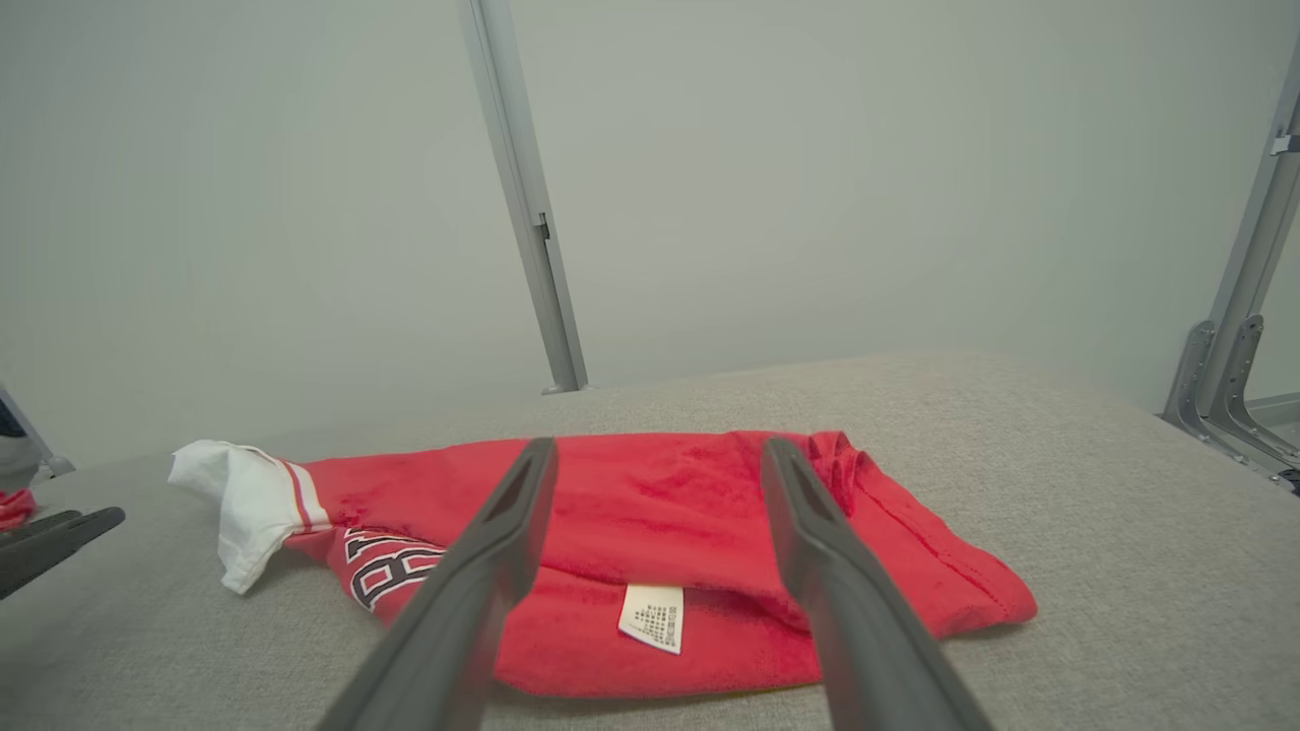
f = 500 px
Give me the width of the label at (652, 602), please. Tell me briefly.

Around 0.025 m, I'd say.

Please tell me the depth of the garment at (656, 511) as seen from the camera. Tell me briefly.

About 0.248 m from the camera.

Give an estimate of the distance between the label at (652, 602) and the garment at (656, 511). Tell me briefly.

~0.050 m

